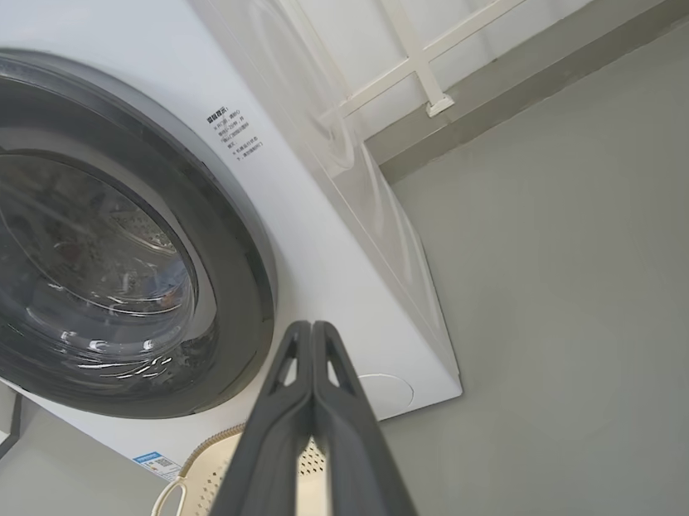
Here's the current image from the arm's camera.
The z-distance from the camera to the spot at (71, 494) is ninety-two centimetres.
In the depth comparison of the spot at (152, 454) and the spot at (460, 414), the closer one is the spot at (460, 414).
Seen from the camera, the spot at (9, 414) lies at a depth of one hundred forty-three centimetres.
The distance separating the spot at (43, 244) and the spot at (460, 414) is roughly fifty-seven centimetres.
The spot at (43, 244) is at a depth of forty-six centimetres.
